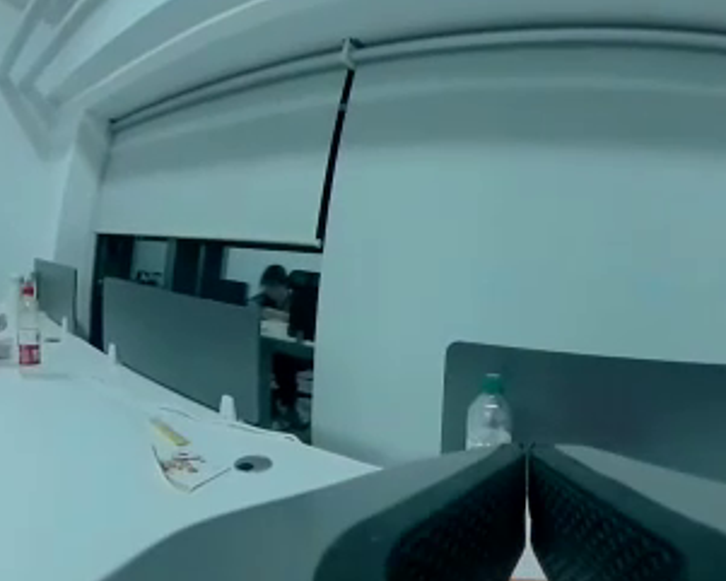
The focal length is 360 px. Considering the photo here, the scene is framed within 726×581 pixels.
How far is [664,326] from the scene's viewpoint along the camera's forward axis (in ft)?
1.92

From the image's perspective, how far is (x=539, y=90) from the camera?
29.41 inches

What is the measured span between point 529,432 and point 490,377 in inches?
5.02

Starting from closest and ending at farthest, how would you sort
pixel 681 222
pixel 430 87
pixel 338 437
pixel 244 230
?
pixel 681 222
pixel 430 87
pixel 338 437
pixel 244 230

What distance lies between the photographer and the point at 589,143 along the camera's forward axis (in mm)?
677

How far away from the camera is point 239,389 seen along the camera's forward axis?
2.819 ft

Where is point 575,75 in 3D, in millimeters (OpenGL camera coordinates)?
(474, 535, -694)

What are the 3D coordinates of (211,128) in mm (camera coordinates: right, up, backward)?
(-643, 620, -1477)

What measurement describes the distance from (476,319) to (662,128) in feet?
2.09

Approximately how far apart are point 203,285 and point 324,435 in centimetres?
98.6

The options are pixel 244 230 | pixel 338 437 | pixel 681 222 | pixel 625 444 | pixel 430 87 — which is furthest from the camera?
pixel 244 230

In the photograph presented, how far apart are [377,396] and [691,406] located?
29.75 inches

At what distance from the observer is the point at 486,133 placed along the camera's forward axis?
2.706ft

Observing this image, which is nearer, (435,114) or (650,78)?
(650,78)

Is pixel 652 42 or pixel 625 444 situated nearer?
pixel 625 444

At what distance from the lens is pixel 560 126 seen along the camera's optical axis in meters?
0.72

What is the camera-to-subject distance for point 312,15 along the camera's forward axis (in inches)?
38.03

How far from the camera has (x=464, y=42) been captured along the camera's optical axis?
0.84 metres

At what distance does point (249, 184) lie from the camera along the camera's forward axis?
1.31 m

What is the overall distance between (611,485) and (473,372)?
50.5cm

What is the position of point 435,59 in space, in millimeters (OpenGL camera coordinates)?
(158, 650, -916)

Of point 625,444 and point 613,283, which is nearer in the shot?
point 625,444

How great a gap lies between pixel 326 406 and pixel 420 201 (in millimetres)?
634
